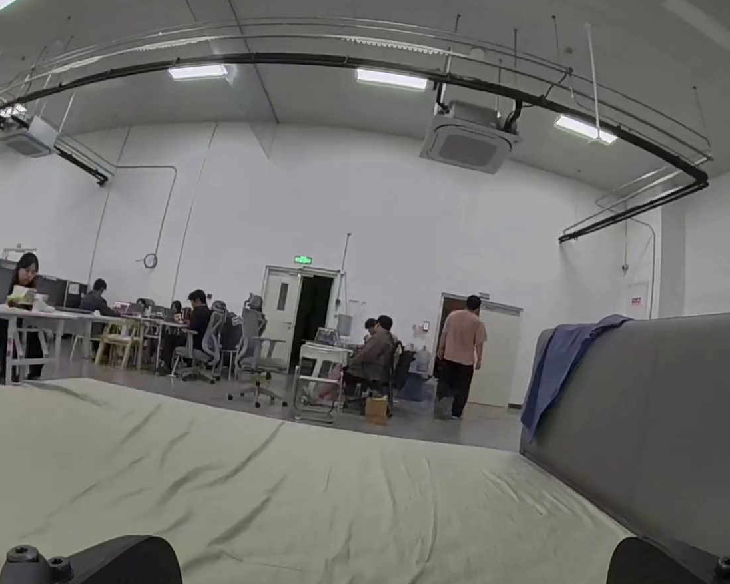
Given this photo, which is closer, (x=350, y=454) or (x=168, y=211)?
(x=350, y=454)

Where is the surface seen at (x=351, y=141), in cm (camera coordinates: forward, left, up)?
(779.2, 32.1, 323.2)

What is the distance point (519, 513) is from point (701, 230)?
8.226 meters

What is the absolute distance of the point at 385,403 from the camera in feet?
12.848

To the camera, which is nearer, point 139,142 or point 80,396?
point 80,396

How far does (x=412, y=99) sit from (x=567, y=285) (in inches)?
191.41

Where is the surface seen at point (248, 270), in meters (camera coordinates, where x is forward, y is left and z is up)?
(7.421, 2.321, 0.489)

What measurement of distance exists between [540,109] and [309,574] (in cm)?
711.3

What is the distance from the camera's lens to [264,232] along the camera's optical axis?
7.529 meters

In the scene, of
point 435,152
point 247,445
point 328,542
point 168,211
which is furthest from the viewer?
point 168,211

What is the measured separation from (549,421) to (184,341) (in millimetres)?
4836

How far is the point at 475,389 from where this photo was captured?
23.221ft

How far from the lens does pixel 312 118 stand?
25.163 ft

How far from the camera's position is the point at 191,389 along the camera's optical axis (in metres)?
4.148

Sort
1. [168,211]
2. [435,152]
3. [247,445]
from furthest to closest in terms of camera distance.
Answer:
[168,211], [435,152], [247,445]

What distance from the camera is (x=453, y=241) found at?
24.469 feet

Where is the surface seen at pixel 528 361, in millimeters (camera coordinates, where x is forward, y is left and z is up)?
(7130, -3330, -1332)

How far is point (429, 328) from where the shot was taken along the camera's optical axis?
7.231m

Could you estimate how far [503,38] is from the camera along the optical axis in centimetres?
437.0

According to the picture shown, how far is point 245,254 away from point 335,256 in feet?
5.991

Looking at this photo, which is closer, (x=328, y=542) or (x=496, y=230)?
(x=328, y=542)

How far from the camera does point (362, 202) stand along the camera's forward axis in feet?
24.921

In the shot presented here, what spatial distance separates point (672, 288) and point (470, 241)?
430.9cm
